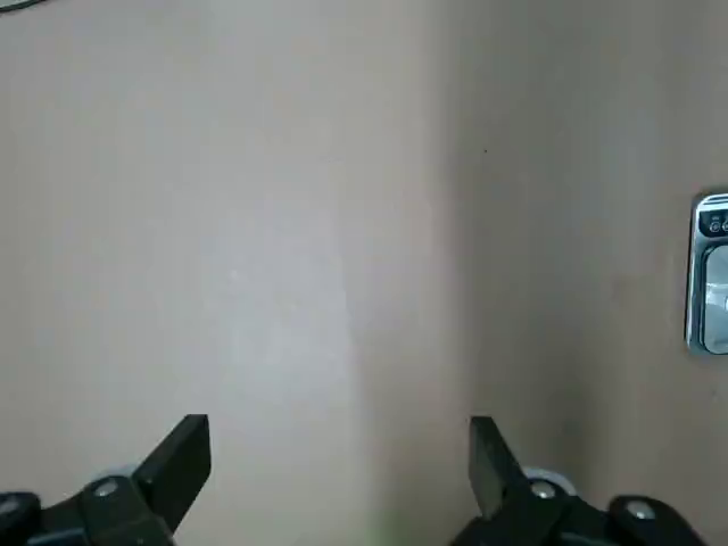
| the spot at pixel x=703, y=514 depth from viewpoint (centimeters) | 63.0 |
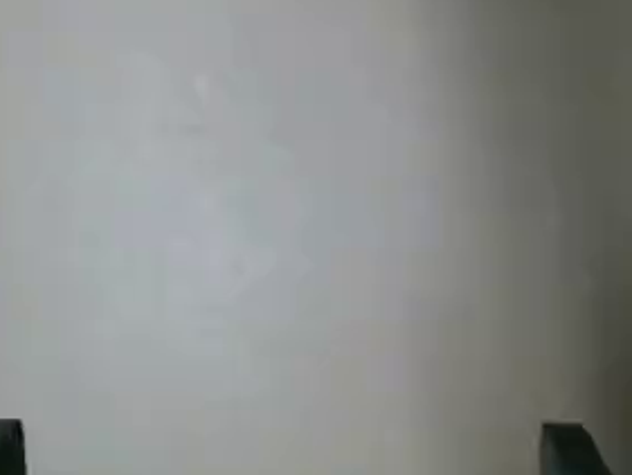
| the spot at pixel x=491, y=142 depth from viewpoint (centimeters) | 57.1 |
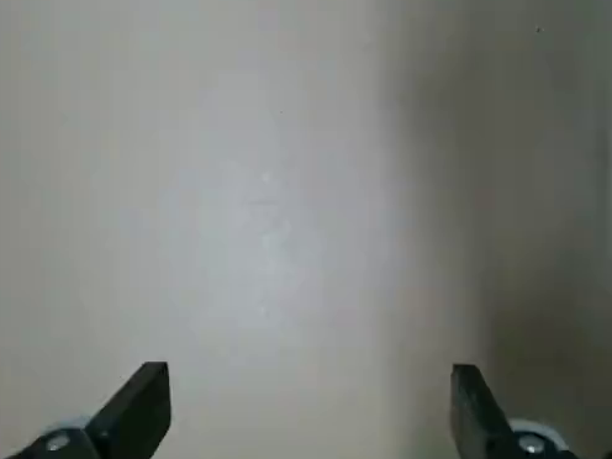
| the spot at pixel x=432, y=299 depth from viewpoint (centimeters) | 59.5 |
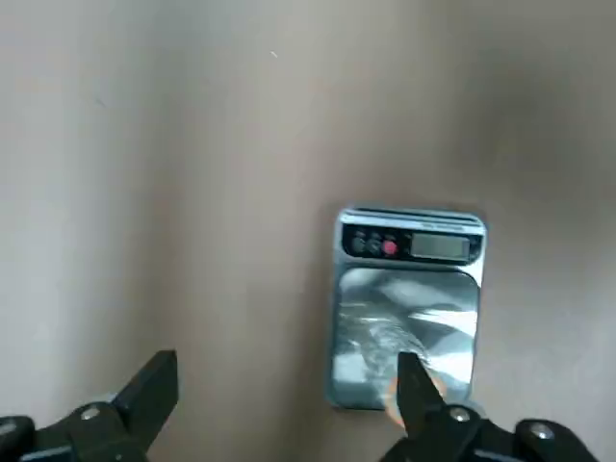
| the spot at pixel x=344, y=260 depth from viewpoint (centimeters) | 36.0 |
